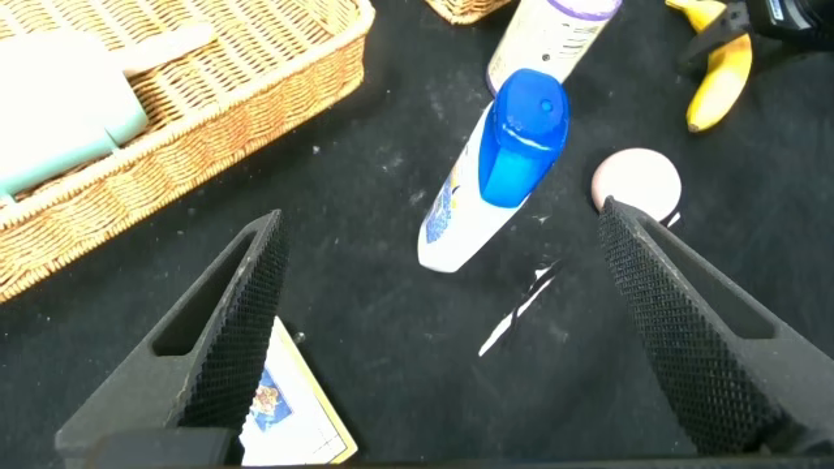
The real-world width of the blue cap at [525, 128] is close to 34 mm.
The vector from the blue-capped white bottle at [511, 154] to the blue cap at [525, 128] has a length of 12 mm.
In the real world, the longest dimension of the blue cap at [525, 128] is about 60 mm.
